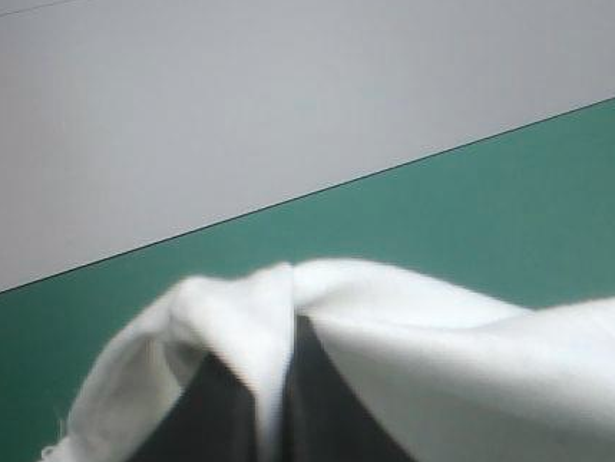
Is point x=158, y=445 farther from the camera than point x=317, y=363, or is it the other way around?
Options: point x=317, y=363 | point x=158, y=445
point x=317, y=363

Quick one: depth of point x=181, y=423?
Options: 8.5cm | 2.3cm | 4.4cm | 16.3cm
8.5cm

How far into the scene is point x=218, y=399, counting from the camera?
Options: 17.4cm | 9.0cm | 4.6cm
9.0cm

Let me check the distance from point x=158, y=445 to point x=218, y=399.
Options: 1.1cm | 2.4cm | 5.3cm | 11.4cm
1.1cm

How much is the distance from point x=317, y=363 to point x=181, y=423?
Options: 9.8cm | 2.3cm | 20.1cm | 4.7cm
2.3cm

